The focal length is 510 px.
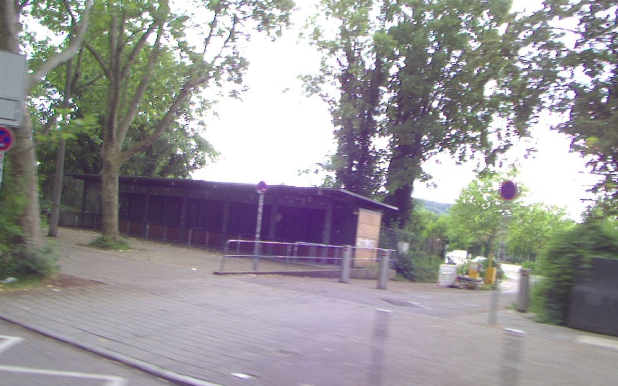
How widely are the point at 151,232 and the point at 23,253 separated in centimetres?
2149

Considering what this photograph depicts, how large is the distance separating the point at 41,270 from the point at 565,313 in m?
11.4

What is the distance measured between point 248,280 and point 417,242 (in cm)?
1848

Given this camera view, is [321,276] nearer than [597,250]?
No

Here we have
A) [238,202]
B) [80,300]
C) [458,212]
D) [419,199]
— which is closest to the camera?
[80,300]

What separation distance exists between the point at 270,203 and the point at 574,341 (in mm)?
16368

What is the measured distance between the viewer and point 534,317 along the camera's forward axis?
12672 mm

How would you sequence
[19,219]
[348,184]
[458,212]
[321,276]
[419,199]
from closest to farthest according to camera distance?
[19,219], [321,276], [348,184], [419,199], [458,212]

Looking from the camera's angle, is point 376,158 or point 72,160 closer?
point 376,158

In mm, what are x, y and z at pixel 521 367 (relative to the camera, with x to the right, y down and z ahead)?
(3023, 2385, 7022)

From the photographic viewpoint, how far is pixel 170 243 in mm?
26317

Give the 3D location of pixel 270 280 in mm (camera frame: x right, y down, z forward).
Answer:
(-1117, 2447, 14610)

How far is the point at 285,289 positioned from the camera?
12.8 meters

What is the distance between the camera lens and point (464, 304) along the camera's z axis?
15.4 m

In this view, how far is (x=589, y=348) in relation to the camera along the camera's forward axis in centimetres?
898

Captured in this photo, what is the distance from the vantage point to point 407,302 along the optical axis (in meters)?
13.5

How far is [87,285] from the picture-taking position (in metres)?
10.1

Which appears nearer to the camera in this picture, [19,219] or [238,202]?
[19,219]

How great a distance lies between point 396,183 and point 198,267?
50.3ft

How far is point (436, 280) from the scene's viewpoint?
95.7 feet

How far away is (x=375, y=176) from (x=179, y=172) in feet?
52.6

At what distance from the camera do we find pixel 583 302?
11.2 meters

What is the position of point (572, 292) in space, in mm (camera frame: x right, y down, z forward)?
(6097, 2202, 11559)
